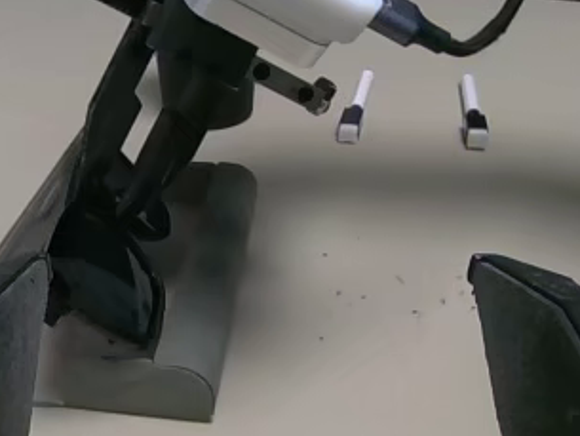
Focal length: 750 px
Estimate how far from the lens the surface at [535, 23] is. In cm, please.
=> Roughly 67.7 cm from the viewpoint.
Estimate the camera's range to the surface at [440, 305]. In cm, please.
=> Roughly 32.9 cm from the viewpoint.
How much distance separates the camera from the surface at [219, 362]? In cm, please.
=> Somewhere near 27.4 cm.
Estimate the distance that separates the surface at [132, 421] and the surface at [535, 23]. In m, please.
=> Roughly 0.548 m in a straight line.
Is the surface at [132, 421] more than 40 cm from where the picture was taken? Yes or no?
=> no
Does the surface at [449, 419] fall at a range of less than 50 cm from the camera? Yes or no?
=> yes
